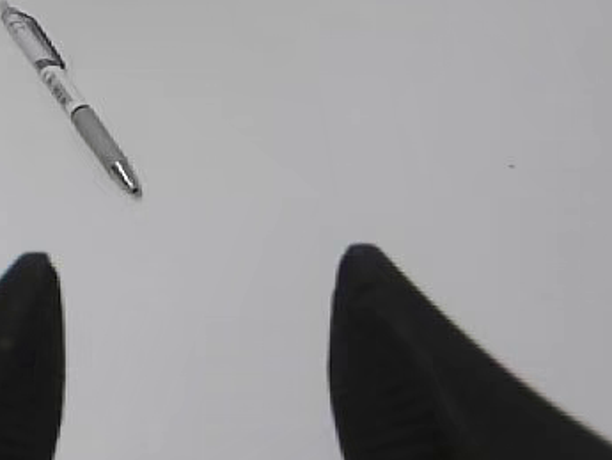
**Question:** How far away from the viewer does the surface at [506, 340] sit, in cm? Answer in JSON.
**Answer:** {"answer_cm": 37.5}

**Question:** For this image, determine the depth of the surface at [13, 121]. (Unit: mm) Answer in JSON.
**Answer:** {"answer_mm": 412}

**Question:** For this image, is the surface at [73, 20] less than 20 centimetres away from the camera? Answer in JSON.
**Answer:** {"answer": false}

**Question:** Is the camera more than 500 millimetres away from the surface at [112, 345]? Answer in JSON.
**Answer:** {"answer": false}

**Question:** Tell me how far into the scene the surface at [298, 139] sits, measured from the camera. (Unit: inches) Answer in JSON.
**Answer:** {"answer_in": 16.5}

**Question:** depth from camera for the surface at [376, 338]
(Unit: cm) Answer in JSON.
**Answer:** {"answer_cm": 10.0}

